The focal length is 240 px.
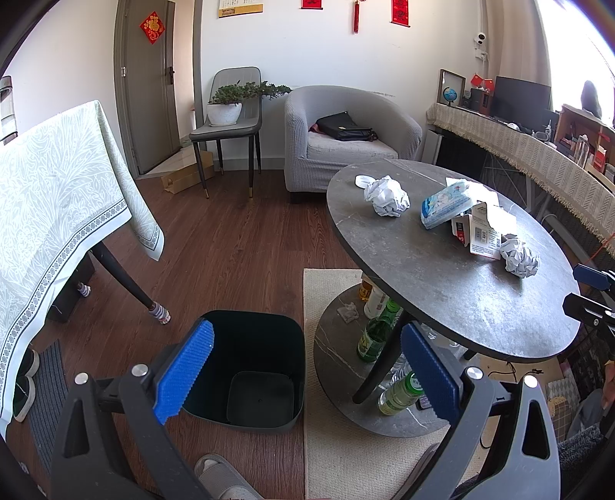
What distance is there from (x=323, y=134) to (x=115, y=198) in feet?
3.980

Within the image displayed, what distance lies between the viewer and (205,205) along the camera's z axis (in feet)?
4.331

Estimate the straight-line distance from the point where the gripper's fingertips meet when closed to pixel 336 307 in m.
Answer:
0.527

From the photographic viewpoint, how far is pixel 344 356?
52.7cm

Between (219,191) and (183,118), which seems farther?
(183,118)

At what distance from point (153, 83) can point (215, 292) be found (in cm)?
234.5

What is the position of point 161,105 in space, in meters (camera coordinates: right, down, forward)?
(-1.538, -1.586, 1.791)

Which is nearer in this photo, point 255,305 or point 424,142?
point 255,305

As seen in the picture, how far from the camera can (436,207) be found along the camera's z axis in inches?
9.77

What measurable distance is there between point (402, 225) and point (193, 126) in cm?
335.3

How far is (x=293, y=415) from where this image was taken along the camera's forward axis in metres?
0.506

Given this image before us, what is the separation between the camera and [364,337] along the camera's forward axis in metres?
0.474

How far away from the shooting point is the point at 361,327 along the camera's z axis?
0.591 metres

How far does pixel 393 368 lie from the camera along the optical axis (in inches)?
19.21

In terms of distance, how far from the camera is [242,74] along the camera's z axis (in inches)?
47.58

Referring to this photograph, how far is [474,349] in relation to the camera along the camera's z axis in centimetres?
14.7

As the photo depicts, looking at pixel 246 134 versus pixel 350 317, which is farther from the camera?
pixel 246 134

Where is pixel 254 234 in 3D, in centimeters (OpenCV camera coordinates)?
(-24.2, -9.5, 110.4)

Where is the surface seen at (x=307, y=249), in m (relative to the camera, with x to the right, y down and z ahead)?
(0.009, -0.025, 1.033)

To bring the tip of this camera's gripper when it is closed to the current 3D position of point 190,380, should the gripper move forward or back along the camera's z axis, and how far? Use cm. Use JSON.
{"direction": "back", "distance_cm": 4.9}

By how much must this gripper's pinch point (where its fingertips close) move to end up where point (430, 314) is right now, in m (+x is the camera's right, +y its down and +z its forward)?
(0.101, 0.013, 0.037)

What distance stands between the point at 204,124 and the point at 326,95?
0.816 metres

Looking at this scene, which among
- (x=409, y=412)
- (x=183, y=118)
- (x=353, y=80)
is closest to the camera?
(x=409, y=412)

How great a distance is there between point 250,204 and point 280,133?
0.647 metres

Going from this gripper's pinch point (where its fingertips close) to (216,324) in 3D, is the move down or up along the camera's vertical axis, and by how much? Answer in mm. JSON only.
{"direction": "down", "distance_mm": 112}

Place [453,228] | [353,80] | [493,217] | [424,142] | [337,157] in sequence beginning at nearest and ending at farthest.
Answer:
[493,217], [453,228], [337,157], [353,80], [424,142]

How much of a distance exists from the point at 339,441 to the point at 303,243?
80.9 centimetres
